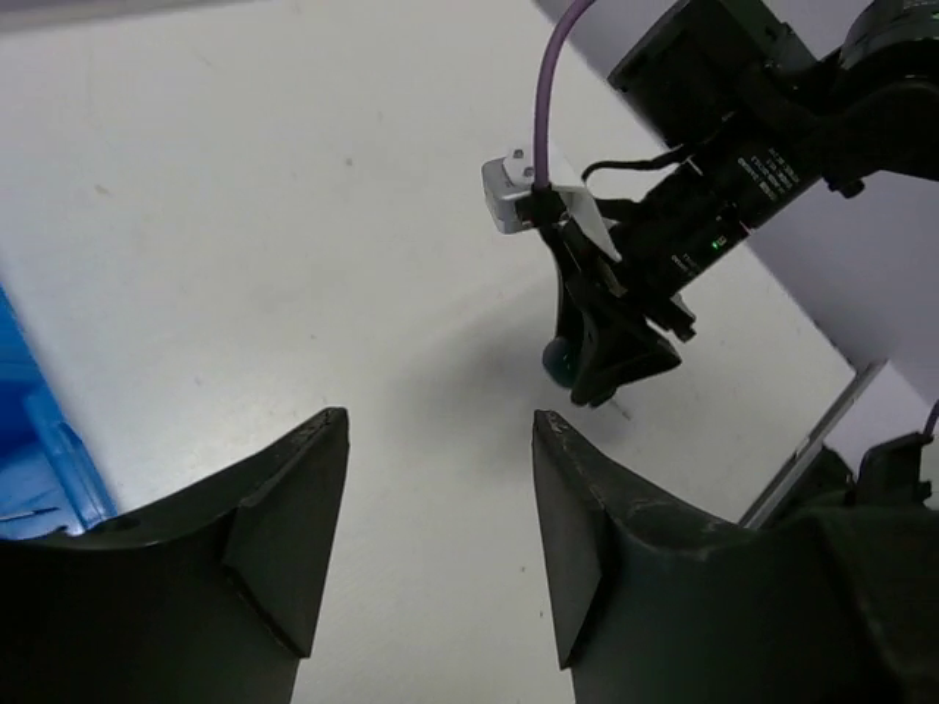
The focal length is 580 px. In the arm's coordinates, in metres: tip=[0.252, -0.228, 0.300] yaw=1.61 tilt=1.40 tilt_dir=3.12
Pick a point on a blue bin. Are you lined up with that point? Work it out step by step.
Blue bin: at (50, 483)
Going straight down, the gripper lands at: (299, 574)
Gap right in the picture ≈ -0.158 m
Gap up in the picture ≈ 0.043 m
Picture right, in the arm's axes = (cos(yaw), sin(yaw)) = (cos(1.61), sin(1.61)) = (-0.039, 0.999)
Picture up, in the arm's axes = (-sin(yaw), cos(yaw)) = (-0.999, -0.039)
Move = gap right × picture right + gap up × picture up = -0.158 × (-0.039, 0.999) + 0.043 × (-0.999, -0.039) = (-0.037, -0.160) m
New position = tip + move = (0.252, -0.228) + (-0.037, -0.160) = (0.215, -0.388) m
Distance to move = √((-0.037)² + (-0.160)²) = 0.164 m
Lined up (within 0.02 m)? 0.164 ≥ 0.02, so no
